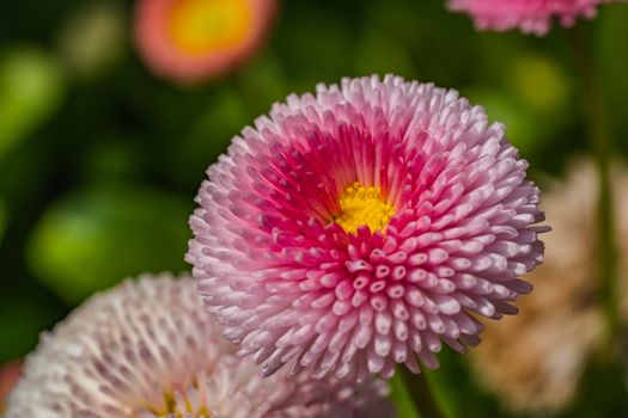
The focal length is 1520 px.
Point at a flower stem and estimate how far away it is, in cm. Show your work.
Position in the image: (605, 186)
Endpoints: (579, 26), (610, 356)
Apparent size = √((610 − 579)² + (356 − 26)²) = 331 px
Real size ≈ 5.0 cm
Distance from the camera = focal length × real size / apparent size = 1520 × 5.0 / 331 = 23.0 cm
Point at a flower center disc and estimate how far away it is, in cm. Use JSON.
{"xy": [364, 209], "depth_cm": 18.2}
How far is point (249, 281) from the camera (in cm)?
17.0
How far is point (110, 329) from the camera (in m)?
0.202
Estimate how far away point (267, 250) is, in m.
0.172
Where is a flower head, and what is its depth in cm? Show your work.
Position in the image: (364, 228)
Endpoints: (194, 274), (531, 185)
Apparent size = √((531 − 194)² + (274 − 185)²) = 349 px
Real size ≈ 3.9 cm
Distance from the camera = focal length × real size / apparent size = 1520 × 3.9 / 349 = 17.0 cm
